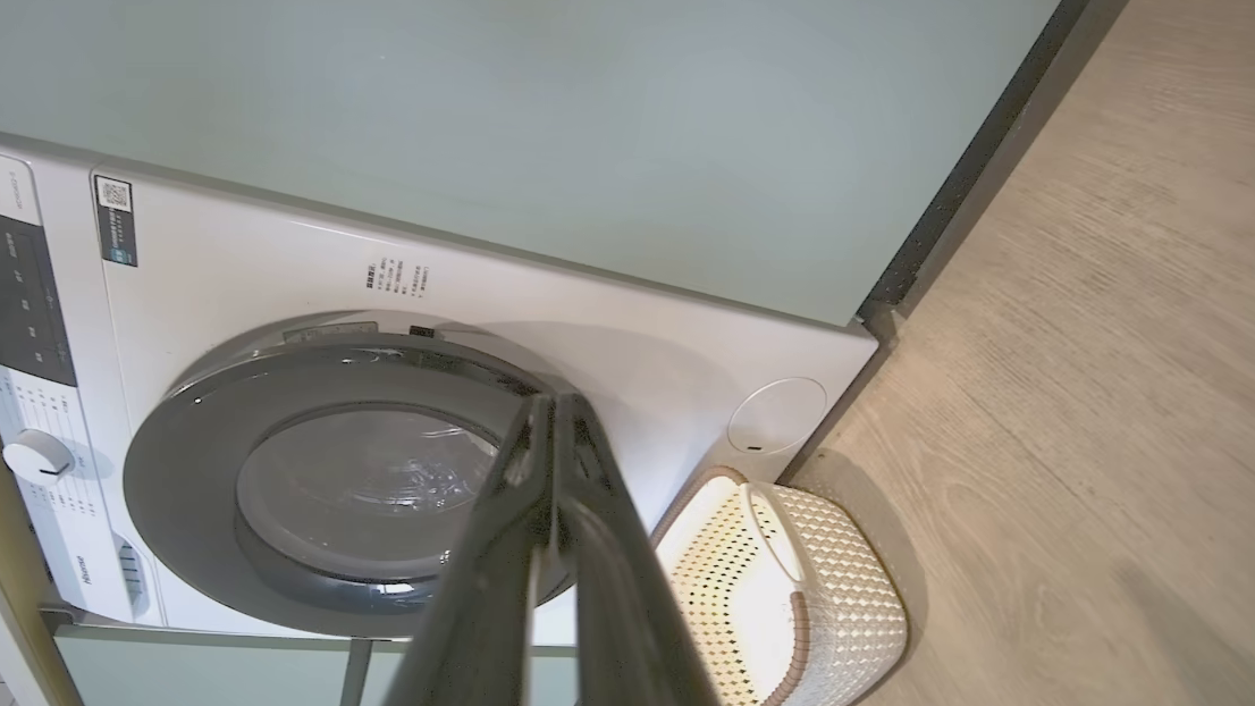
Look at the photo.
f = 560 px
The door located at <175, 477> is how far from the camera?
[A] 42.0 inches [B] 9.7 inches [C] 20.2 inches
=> C
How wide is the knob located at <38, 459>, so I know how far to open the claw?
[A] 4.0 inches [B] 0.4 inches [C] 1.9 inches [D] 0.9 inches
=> C
